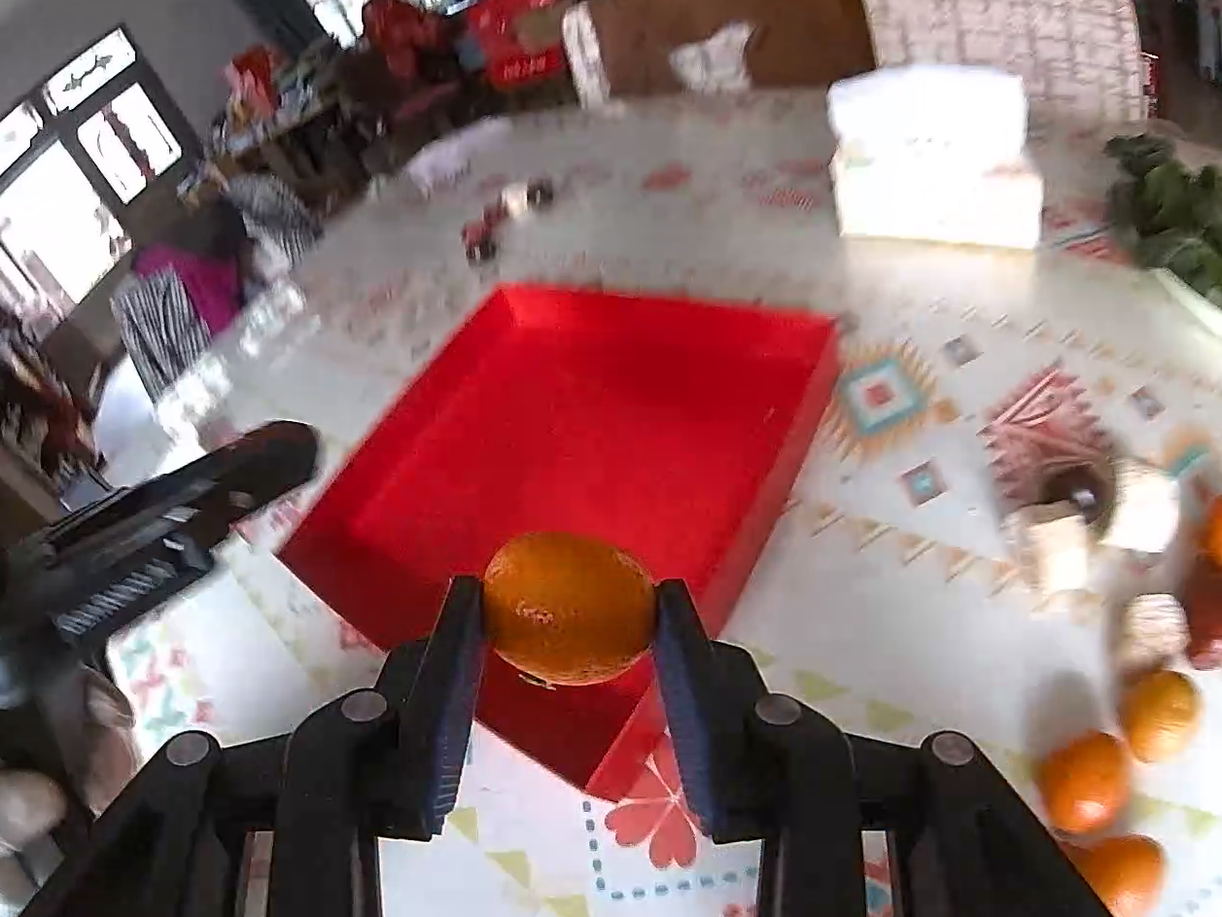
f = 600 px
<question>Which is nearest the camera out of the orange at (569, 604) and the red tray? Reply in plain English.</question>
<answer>Comparing the orange at (569, 604) with the red tray, the nearer to the camera is the orange.</answer>
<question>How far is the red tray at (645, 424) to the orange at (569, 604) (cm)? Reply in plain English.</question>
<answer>The distance of the red tray at (645, 424) from the orange at (569, 604) is about 20.8 centimetres.</answer>
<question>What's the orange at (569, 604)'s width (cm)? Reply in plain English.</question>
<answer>Measured across, the orange at (569, 604) comes to 3.3 centimetres.</answer>
